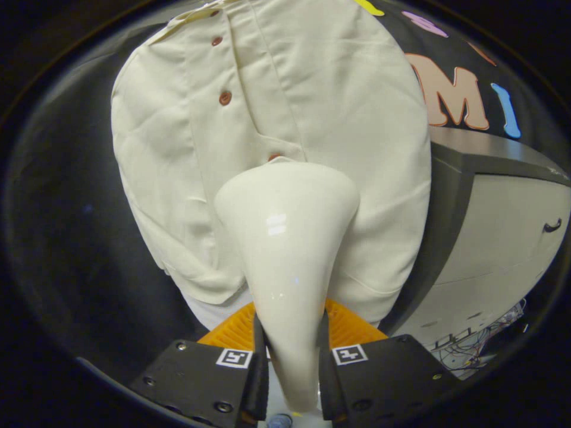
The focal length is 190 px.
Need the closer of the surface at (251, 349) and the surface at (295, 318) to the camera. -> The nearer one is the surface at (251, 349).
depth of the surface at (354, 327) -> That's 8.4 cm.
Roughly how much farther back than the surface at (407, 236) is the surface at (191, 181)? -> The gap is 2.7 cm.
Is it the case that the surface at (181, 195) is closer to the camera than the surface at (191, 120)? -> no
